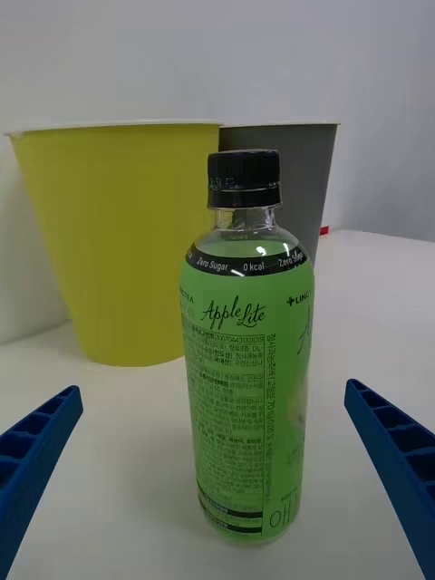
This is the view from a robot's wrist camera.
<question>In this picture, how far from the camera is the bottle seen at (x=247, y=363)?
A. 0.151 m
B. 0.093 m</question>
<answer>A</answer>
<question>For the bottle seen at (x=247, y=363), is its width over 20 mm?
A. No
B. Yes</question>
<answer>B</answer>
